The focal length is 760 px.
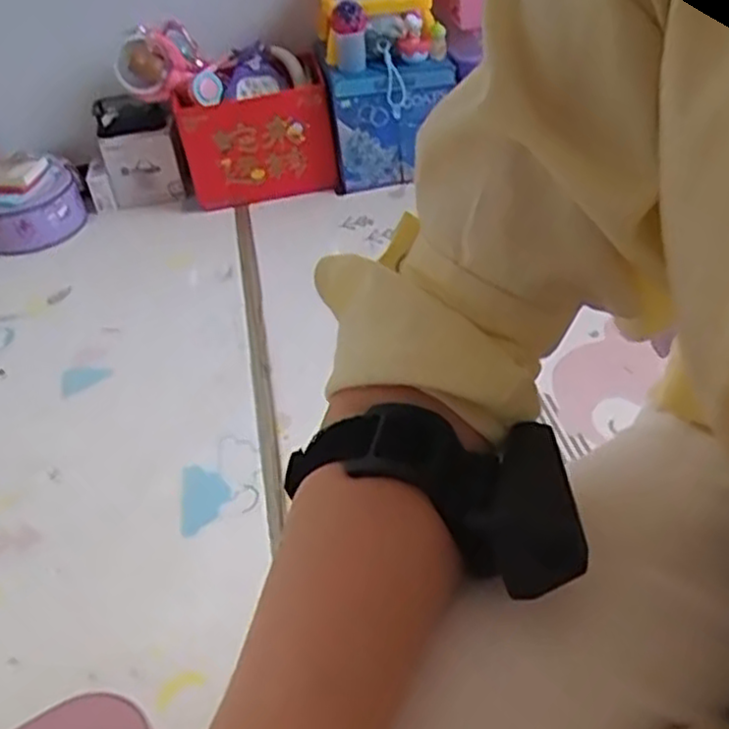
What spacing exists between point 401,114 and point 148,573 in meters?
0.846

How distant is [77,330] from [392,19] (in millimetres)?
729

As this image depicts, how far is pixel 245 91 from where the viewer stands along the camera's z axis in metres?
1.292

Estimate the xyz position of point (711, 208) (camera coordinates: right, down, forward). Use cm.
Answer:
(10.3, -4.6, 22.4)

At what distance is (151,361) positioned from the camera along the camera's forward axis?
1174 millimetres

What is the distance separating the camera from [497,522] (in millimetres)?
263

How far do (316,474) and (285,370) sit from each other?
0.807 m

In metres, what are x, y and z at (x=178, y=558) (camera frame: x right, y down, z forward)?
(-0.220, 0.229, 0.892)

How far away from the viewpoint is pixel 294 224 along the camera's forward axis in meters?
1.322

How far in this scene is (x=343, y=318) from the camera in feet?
1.104

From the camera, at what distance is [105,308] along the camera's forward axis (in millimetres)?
1239

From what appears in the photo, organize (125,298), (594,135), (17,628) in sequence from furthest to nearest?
1. (125,298)
2. (17,628)
3. (594,135)

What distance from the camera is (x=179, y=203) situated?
1.407m

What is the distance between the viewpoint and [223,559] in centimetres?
88.0

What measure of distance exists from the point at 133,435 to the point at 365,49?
2.398 feet

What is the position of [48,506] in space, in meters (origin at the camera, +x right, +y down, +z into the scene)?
(-0.396, 0.178, 0.948)

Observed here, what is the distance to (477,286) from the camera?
0.292m

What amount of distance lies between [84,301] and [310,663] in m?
1.164

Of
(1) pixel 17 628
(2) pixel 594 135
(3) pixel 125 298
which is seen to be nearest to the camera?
(2) pixel 594 135

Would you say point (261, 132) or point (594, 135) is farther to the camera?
point (261, 132)

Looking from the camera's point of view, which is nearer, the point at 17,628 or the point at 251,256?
the point at 17,628

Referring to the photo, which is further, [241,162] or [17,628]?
[241,162]

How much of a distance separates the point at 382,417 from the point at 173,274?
1.067 m
